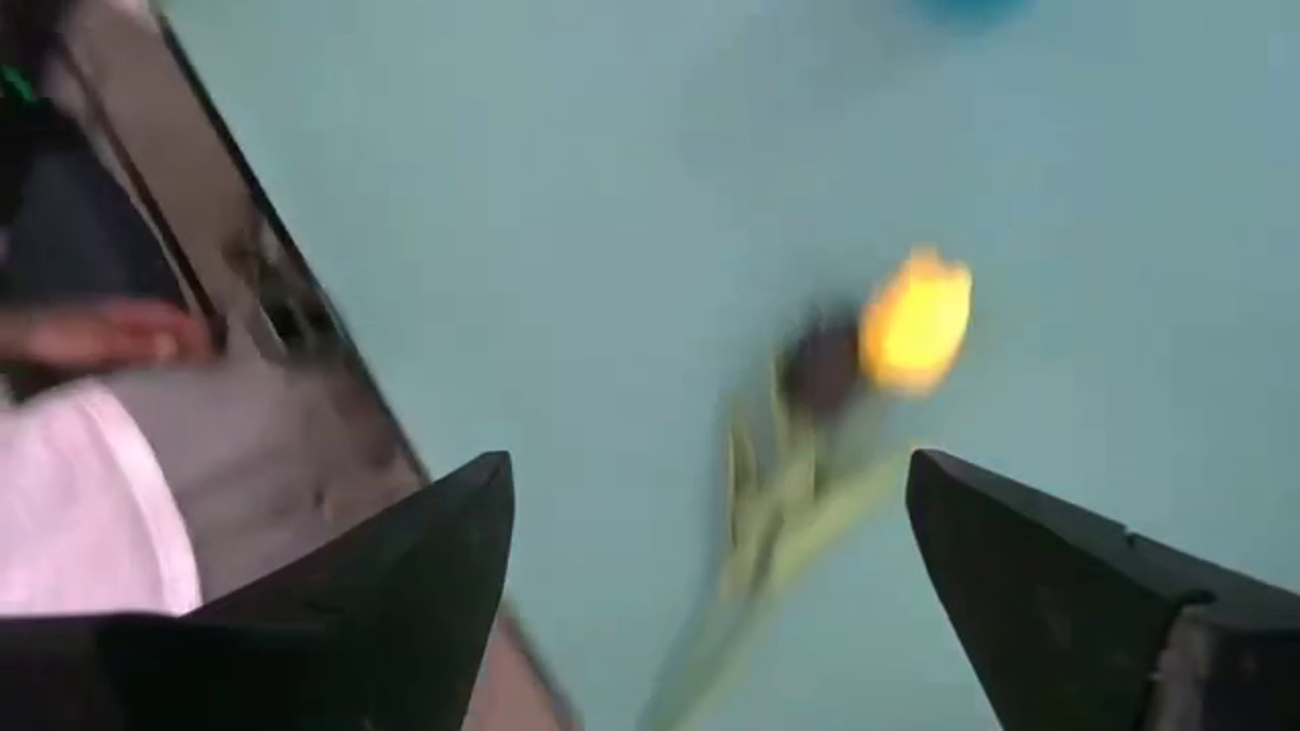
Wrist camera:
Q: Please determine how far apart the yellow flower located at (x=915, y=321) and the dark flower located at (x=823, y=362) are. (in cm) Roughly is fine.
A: 5 cm
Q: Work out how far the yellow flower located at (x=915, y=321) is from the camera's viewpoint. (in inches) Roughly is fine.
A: 10 in
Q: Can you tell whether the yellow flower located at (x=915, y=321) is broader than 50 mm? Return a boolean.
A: false
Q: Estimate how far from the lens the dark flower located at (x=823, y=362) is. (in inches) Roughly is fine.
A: 11 in
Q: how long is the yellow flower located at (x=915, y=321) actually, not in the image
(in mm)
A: 60 mm
